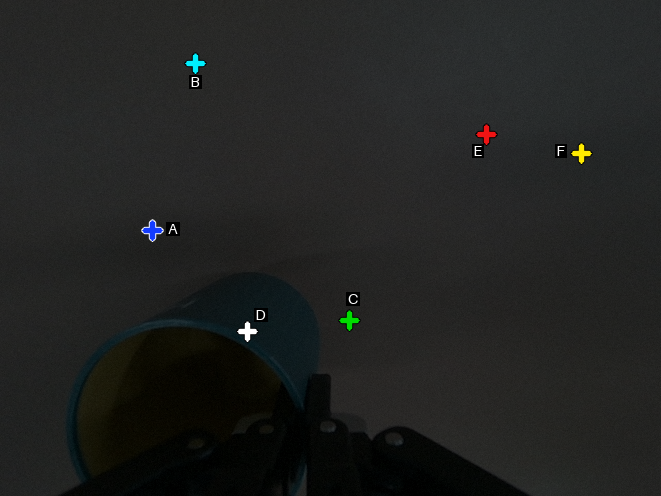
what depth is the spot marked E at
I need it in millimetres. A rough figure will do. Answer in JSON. {"answer_mm": 239}
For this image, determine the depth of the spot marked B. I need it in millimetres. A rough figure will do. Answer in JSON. {"answer_mm": 223}
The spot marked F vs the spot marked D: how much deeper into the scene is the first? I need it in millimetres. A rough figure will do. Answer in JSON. {"answer_mm": 115}
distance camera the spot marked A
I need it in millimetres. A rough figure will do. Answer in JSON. {"answer_mm": 245}
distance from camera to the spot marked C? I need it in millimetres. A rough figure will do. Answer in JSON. {"answer_mm": 265}
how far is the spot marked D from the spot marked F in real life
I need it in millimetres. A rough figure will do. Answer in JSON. {"answer_mm": 231}
